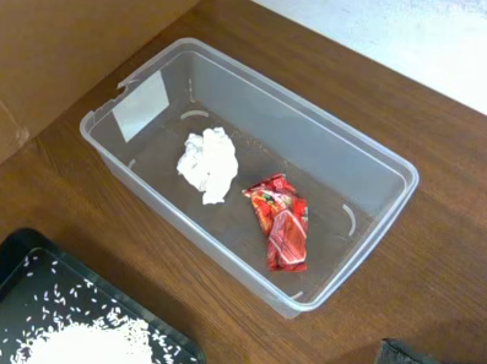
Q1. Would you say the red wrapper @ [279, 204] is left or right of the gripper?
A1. Right

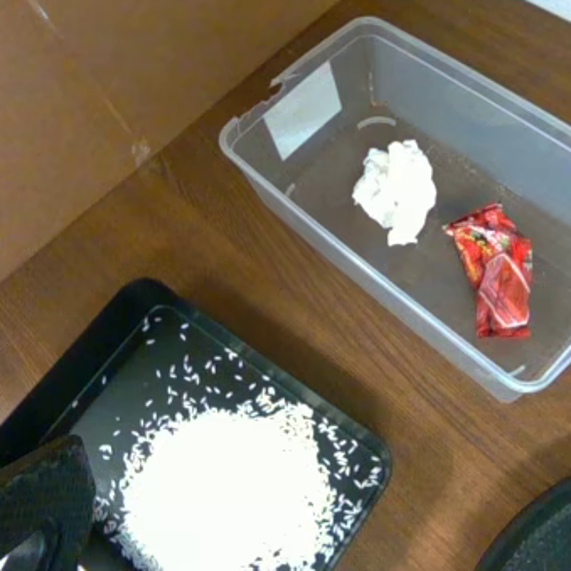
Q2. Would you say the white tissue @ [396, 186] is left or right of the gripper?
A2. Right

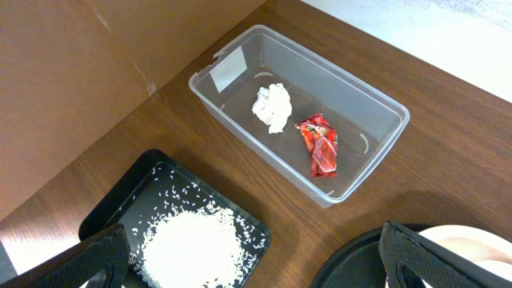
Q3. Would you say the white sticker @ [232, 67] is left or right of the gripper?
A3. Left

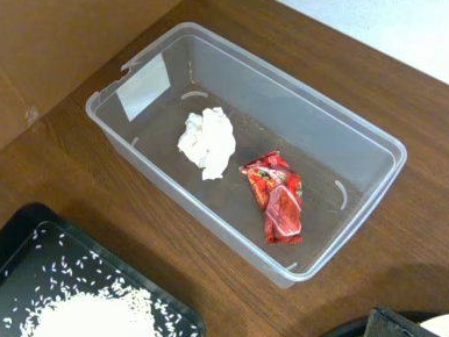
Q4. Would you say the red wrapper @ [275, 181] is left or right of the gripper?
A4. Right

